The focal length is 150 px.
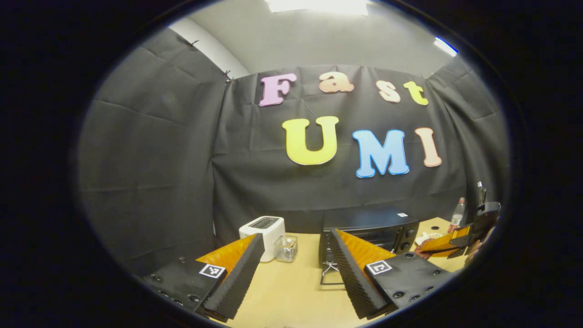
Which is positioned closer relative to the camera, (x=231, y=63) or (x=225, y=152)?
(x=225, y=152)

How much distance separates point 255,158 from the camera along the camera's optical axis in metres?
0.886

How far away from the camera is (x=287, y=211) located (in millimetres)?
815

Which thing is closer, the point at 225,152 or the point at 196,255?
the point at 196,255

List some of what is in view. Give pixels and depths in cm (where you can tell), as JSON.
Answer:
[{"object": "white toaster", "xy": [263, 231]}, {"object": "black electric oven", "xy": [371, 224], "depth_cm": 39.3}, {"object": "small clear container", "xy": [287, 248]}]

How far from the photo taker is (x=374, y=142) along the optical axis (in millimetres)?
783

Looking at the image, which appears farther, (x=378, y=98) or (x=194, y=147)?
(x=378, y=98)

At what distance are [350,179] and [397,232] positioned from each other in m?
0.462

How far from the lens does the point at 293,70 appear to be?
1044 mm

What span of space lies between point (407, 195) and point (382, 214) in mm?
416

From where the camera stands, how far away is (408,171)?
699 millimetres

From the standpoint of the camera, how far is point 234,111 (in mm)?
1007

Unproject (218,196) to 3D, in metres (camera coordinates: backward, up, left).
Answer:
(-0.856, -0.218, 0.480)

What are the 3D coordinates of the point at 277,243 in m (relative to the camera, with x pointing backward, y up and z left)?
(-0.493, -0.338, 0.057)

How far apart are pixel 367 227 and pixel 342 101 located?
90.0 centimetres

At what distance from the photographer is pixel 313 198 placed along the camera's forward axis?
2.626 feet

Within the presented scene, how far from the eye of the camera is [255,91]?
103.7 cm

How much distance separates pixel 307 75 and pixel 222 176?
1.116 m
